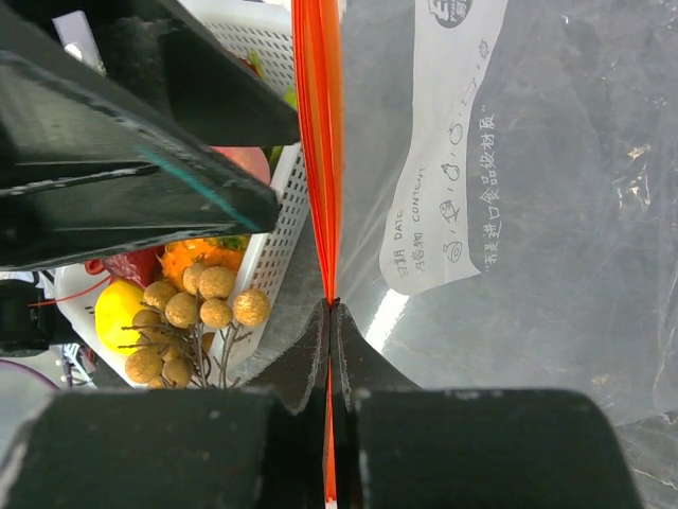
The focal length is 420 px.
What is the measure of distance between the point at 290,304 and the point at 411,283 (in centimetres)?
13.1

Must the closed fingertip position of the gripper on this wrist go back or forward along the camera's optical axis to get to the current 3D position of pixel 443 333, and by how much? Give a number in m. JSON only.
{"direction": "forward", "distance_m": 0.199}

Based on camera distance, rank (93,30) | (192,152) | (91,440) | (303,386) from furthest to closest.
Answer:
(93,30), (192,152), (303,386), (91,440)

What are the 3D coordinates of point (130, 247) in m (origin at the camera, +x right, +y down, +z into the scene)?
(-0.061, -0.002, 0.121)

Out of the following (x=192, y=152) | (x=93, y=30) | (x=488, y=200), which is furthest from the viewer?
(x=488, y=200)

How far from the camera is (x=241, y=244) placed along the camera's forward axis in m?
0.358

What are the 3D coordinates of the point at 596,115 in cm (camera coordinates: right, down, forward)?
(19.4, -10.5, 30.6)

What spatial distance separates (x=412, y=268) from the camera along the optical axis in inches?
14.43

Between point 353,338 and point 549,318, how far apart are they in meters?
0.257

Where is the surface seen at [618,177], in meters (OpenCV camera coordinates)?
(0.203, -0.056, 0.296)

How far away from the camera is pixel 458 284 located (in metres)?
0.346

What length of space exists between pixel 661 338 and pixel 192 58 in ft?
1.070

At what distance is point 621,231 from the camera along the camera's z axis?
0.959 feet

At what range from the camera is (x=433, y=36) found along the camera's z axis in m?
0.376

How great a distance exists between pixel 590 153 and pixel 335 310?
10.73 inches

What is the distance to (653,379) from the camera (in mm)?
276

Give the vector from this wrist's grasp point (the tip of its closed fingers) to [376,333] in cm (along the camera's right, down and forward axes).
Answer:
(3.8, 5.0, 22.9)

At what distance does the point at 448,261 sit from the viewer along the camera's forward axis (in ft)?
1.154

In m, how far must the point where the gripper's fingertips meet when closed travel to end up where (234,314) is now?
0.176

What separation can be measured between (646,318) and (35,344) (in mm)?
621

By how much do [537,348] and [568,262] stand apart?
0.069m

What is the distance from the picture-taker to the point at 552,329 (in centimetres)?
30.8

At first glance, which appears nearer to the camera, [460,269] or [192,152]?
[192,152]

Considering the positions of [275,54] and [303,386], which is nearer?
[303,386]

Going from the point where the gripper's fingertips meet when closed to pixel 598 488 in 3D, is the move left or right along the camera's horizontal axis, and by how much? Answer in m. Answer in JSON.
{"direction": "right", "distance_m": 0.020}

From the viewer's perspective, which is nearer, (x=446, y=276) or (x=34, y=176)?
(x=34, y=176)

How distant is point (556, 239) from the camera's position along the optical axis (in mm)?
312
